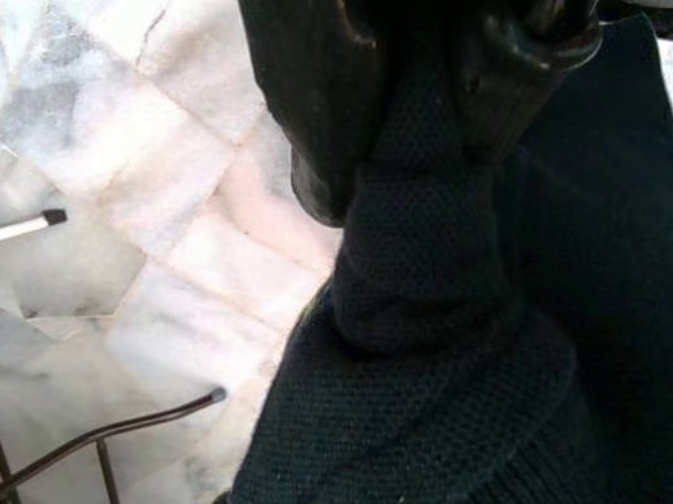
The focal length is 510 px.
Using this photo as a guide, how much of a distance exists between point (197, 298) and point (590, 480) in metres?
0.896

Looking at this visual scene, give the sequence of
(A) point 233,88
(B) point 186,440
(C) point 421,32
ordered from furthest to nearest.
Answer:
1. (B) point 186,440
2. (A) point 233,88
3. (C) point 421,32

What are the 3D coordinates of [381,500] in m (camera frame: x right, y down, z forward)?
(0.005, 0.030, 0.061)

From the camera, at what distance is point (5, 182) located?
882 mm

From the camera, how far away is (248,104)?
766 mm

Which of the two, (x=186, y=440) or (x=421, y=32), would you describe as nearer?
(x=421, y=32)

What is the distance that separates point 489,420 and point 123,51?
32.96 inches

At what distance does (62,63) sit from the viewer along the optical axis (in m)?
0.783

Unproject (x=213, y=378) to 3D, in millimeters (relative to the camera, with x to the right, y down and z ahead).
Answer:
(-238, 243, 988)

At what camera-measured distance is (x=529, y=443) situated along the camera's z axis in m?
0.061

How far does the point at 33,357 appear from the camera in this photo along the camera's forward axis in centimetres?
102.3

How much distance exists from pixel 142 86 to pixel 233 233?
10.33 inches

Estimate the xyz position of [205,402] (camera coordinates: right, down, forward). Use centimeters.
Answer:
(-24.9, 28.5, 97.1)

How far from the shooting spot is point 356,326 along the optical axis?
0.219 feet

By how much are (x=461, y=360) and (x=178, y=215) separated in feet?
2.764

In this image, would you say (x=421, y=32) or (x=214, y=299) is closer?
(x=421, y=32)

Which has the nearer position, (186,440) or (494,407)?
(494,407)

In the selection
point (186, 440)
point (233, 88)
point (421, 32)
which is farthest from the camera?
point (186, 440)

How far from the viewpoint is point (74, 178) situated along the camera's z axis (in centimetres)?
85.4

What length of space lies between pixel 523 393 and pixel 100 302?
38.99 inches

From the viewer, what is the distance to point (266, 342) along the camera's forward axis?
94.3cm

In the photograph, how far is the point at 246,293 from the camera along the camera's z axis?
2.954 feet

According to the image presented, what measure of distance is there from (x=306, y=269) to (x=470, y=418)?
32.09 inches
